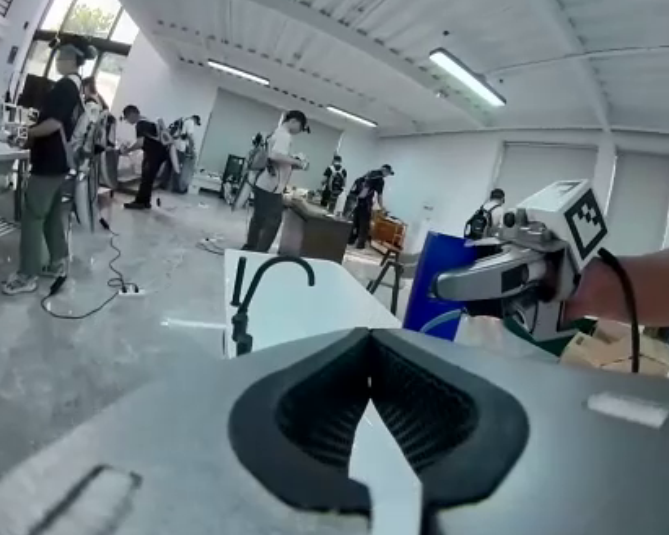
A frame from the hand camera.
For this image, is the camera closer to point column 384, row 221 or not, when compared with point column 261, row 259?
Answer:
Nope
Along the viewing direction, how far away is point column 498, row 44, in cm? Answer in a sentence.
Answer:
Point column 498, row 44 sits about 145 cm away.
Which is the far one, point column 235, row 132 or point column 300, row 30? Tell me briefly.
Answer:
Probably point column 235, row 132.
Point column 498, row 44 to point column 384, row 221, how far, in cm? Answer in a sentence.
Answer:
My estimate is 376 cm.
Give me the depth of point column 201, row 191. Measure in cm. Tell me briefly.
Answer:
Close to 516 cm.
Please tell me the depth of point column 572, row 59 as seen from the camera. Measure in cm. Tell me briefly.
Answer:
Roughly 101 cm.
